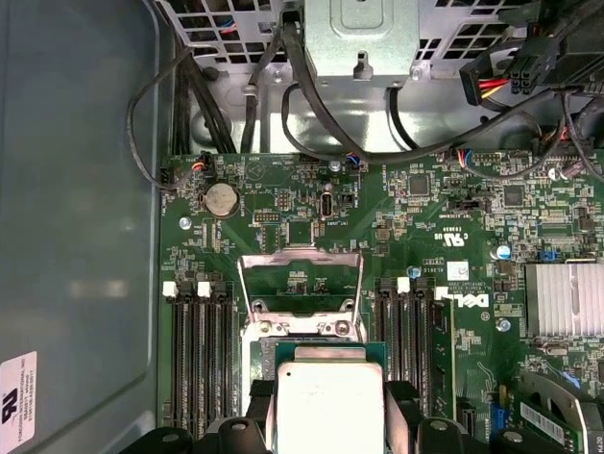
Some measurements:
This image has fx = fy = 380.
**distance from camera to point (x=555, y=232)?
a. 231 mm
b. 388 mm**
a.

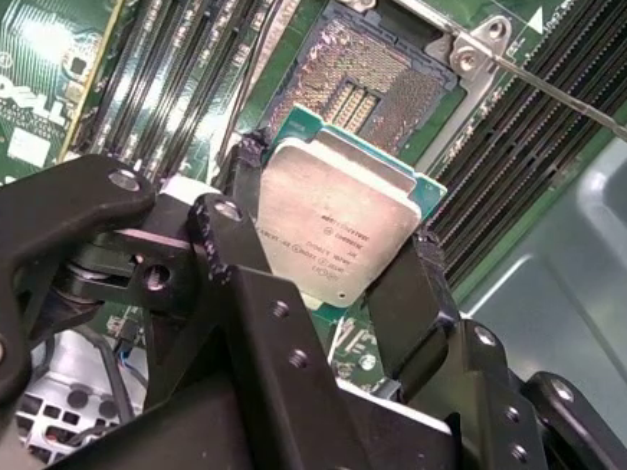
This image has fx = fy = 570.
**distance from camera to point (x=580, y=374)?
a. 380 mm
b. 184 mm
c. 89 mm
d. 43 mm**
b.

